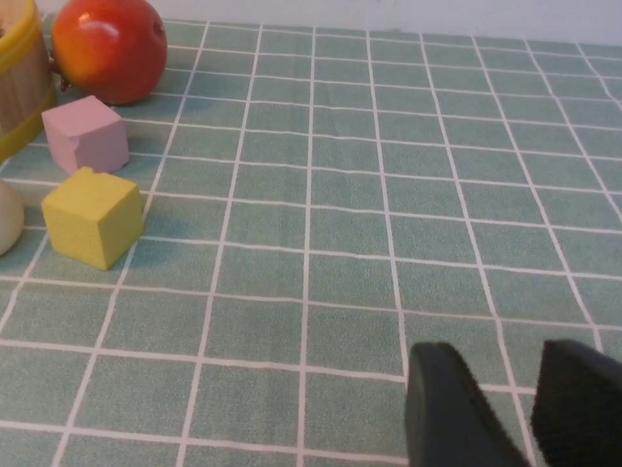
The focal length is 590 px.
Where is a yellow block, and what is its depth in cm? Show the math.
Location: (91, 208)
Edge pixels: (44, 198), (140, 234)
Span in pixels = √((140 - 44)² + (234 - 198)²) = 103 px
Physical span ≈ 5.3 cm
Distance = focal length · physical span / span in pixels = 590 · 5.3 / 103 = 30.4 cm
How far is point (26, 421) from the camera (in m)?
0.246
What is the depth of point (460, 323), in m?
0.296
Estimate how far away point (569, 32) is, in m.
0.532
